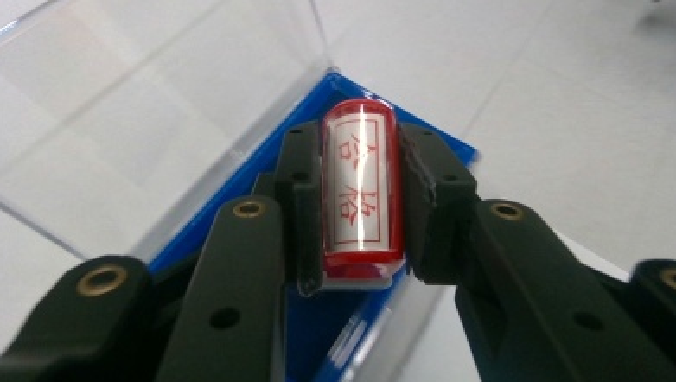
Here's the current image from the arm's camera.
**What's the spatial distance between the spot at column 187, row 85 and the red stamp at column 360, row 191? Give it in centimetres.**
Approx. 14.3 cm.

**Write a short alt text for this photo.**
A dark gripper holds a red cylinder with a white label above an open blue and clear plastic case.

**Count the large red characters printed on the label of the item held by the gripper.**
Two characters

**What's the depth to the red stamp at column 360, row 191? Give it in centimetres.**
Approx. 10.1 cm.

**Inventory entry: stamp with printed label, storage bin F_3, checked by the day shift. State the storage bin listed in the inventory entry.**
Bin F_3

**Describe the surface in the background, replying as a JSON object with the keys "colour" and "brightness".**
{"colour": "white or pale grey", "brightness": "light"}

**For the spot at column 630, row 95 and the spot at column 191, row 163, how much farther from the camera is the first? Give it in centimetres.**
Approx. 4.3 cm.

